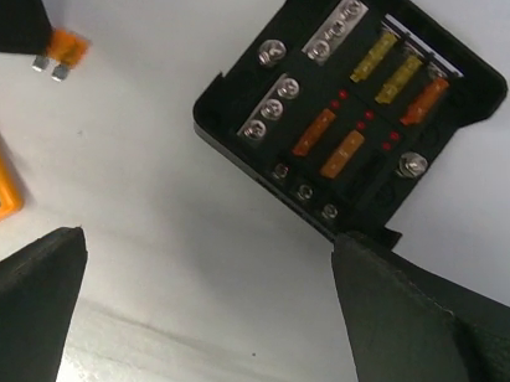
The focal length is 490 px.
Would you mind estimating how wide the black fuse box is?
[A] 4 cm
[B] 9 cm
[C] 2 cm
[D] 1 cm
B
